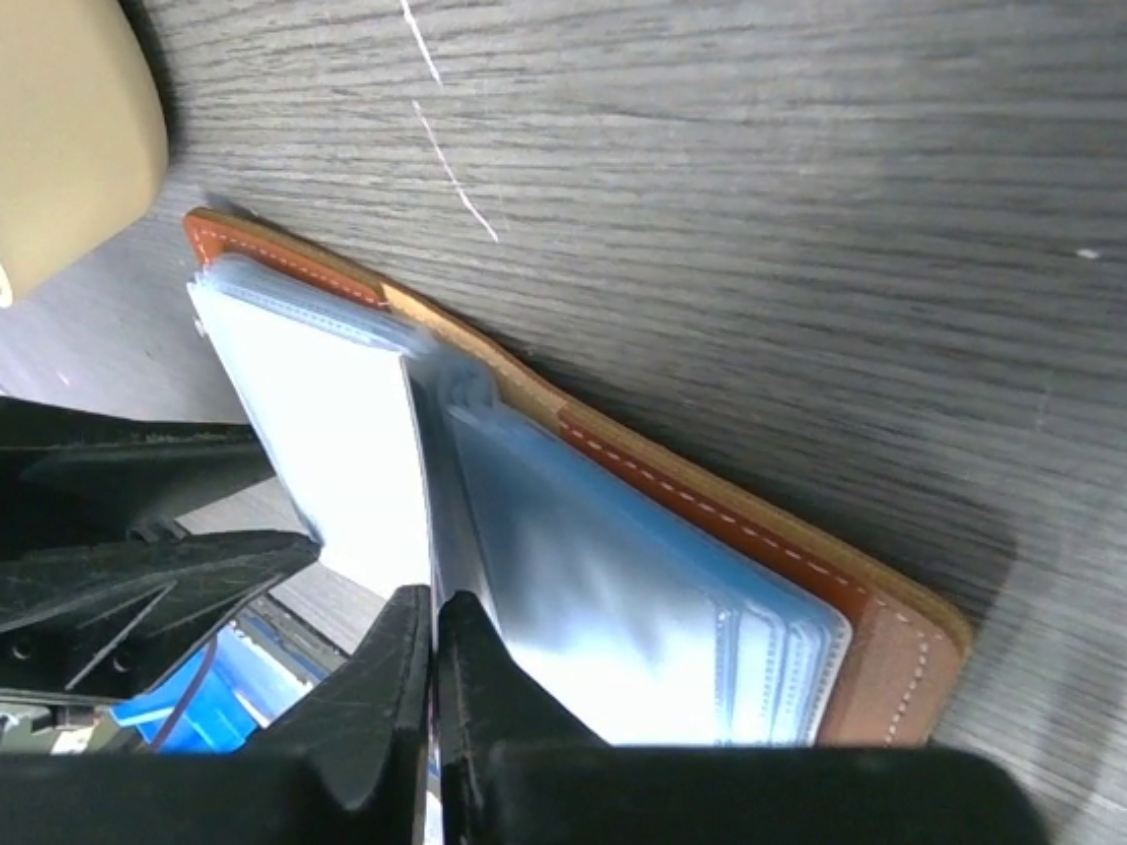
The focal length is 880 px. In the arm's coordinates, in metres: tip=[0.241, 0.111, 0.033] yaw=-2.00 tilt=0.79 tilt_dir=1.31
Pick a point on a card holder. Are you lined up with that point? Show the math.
Card holder: at (912, 638)
Spot straight below the gripper: (480, 561)
Offset right in the image ~ 0.057 m
Offset up in the image ~ 0.041 m (as if seen from straight overhead; perspective puts the point's pixel below the landing spot)
Image right, in the arm's axes = (cos(yaw), sin(yaw)) = (cos(-2.00), sin(-2.00)) = (-0.416, -0.909)
Image up, in the arm's axes = (-sin(yaw), cos(yaw)) = (0.909, -0.416)
Move = offset right * image right + offset up * image up = 0.057 * (-0.416, -0.909) + 0.041 * (0.909, -0.416) = (0.014, -0.069) m
Target = tip + move = (0.241, 0.111) + (0.014, -0.069) = (0.255, 0.042) m
Distance to move = sqrt(0.014**2 + (-0.069)**2) = 0.070 m
Lined up (within 0.02 m)? 0.070 >= 0.02, so no
